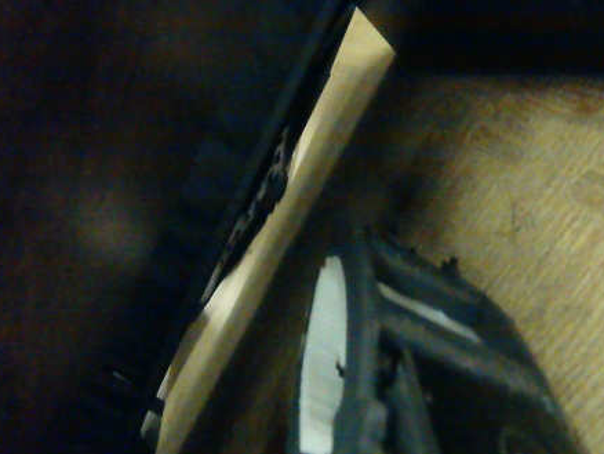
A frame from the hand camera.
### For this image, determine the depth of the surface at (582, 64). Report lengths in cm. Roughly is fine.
12 cm

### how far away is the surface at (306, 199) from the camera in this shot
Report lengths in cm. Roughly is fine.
31 cm

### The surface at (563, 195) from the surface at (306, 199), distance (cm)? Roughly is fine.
21 cm

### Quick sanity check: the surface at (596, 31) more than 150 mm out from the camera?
Nope

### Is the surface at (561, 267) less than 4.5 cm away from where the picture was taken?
Nope

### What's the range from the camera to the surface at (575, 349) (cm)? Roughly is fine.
10 cm

